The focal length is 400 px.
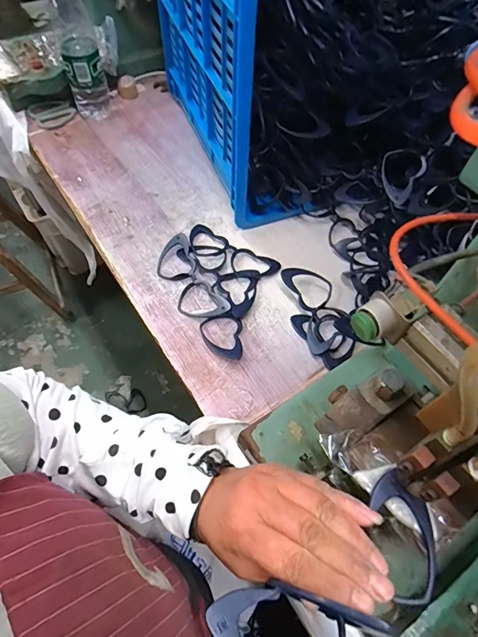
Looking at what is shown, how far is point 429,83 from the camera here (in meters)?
0.510

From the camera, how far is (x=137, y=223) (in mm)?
632

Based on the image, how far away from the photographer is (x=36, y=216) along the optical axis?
1209mm

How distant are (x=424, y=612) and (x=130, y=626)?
24.2 cm

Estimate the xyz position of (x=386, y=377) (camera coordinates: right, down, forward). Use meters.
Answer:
(0.107, 0.043, 0.289)

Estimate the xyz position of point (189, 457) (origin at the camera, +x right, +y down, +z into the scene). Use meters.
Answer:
(-0.039, 0.108, 0.310)

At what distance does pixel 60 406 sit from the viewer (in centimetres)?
32.7

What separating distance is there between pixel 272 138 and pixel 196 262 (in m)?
0.209

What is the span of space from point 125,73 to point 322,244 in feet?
1.877

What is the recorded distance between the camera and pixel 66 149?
2.345ft

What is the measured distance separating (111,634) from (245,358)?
33.1 cm

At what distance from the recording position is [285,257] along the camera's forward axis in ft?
2.042

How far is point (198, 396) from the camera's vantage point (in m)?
0.485

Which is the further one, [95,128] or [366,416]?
[95,128]

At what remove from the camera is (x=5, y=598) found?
18.7 centimetres

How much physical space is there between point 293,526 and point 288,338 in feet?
1.042

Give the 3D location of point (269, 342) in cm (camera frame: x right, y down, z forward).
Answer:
(4.1, 3.2, 53.1)

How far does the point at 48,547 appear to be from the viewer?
0.218m

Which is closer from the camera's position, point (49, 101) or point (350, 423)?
point (350, 423)

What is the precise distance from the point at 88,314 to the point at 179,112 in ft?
2.634

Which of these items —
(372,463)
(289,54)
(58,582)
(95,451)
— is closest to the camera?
(58,582)

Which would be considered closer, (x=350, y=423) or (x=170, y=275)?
(x=350, y=423)

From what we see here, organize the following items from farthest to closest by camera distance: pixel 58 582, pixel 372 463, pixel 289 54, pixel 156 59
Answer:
pixel 156 59, pixel 289 54, pixel 372 463, pixel 58 582
